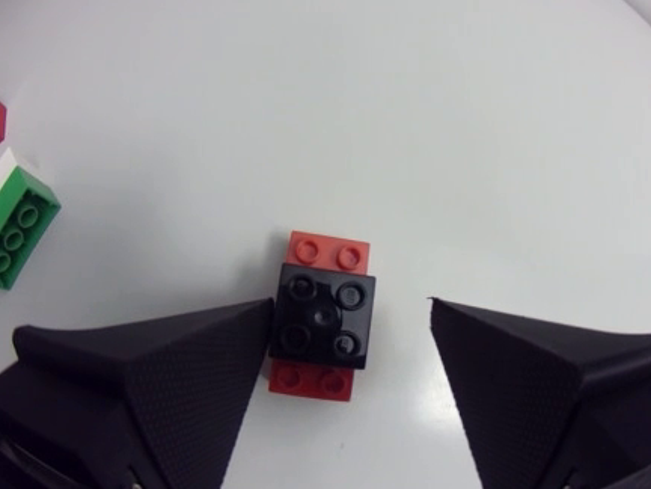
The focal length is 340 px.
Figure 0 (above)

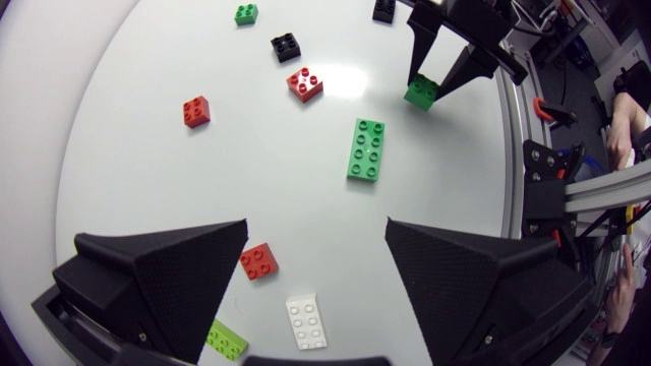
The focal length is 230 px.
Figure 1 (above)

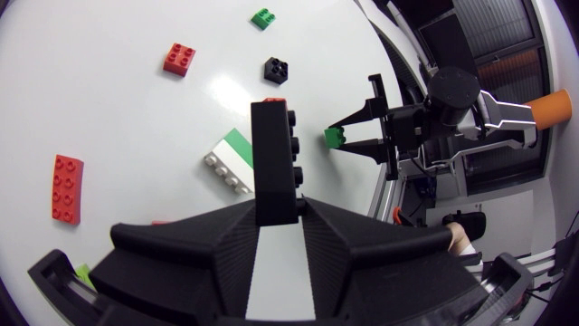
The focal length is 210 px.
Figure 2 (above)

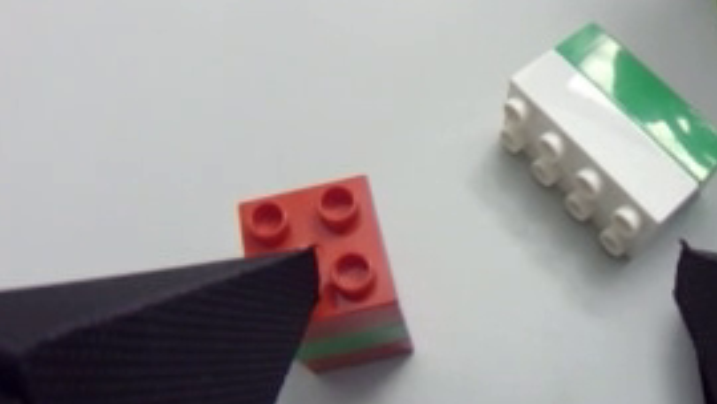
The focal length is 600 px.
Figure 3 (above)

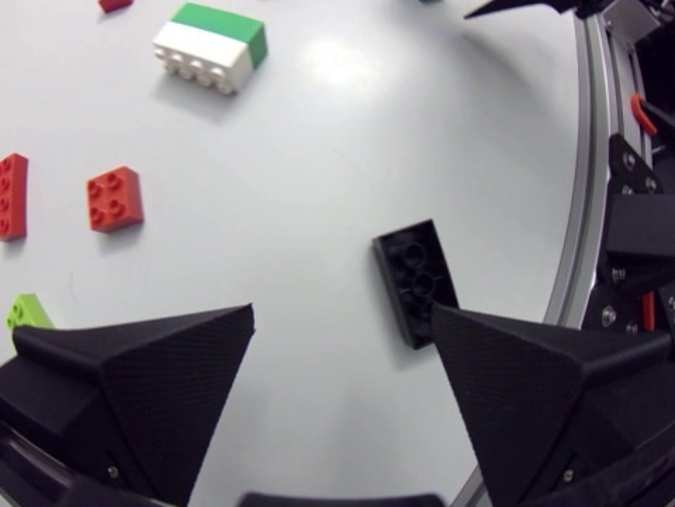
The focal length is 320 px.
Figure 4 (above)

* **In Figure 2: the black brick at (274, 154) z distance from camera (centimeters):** 11.2
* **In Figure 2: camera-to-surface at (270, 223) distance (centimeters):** 10.4
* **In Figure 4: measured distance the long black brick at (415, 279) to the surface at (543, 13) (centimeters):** 31.8
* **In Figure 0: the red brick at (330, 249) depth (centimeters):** 13.4
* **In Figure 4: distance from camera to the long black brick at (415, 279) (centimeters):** 16.5
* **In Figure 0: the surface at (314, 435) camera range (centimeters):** 13.4
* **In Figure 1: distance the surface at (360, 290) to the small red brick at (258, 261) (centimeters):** 11.3
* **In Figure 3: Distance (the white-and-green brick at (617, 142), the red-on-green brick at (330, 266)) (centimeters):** 9.2
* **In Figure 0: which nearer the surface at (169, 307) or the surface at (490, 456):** surface at (490, 456)
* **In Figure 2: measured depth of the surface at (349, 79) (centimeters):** 45.0
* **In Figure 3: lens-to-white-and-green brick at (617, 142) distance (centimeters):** 16.1
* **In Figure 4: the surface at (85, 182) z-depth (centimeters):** 16.3
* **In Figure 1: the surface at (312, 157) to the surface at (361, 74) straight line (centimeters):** 12.4
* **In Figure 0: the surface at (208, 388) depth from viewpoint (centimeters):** 7.5
